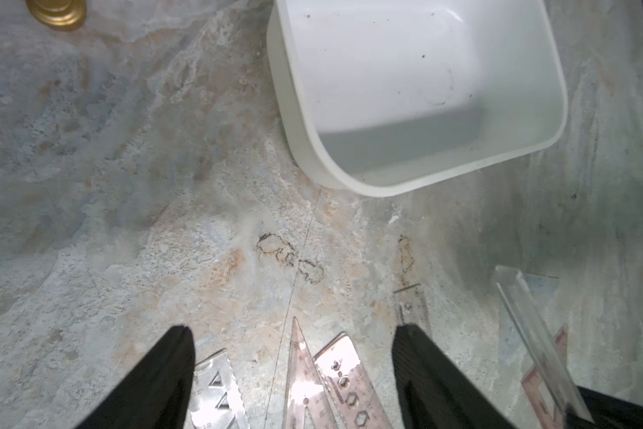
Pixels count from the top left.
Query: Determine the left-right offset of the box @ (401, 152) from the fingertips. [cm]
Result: 9.6 centimeters right
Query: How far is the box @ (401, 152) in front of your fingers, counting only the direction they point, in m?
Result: 0.176 meters
